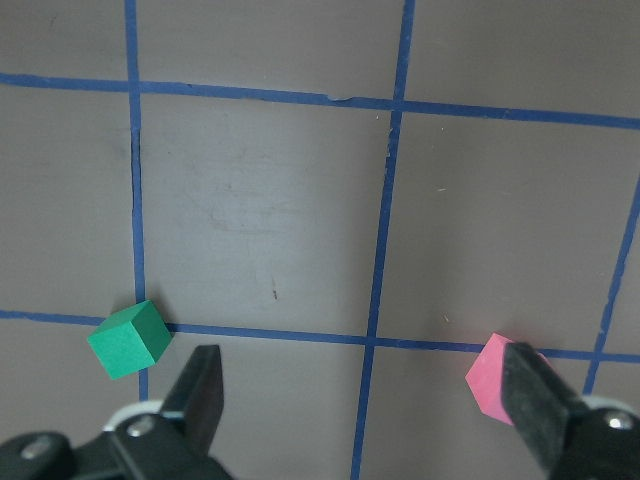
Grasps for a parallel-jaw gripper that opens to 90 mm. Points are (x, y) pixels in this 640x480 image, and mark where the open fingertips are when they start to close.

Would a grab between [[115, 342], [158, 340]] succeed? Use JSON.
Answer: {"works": false, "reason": "too_narrow"}

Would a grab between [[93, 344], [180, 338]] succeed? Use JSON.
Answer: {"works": true}

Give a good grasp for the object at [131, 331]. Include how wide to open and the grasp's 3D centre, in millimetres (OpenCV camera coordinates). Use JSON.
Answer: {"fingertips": [[119, 297], [146, 372]], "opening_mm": 83, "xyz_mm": [-193, 97, 464]}

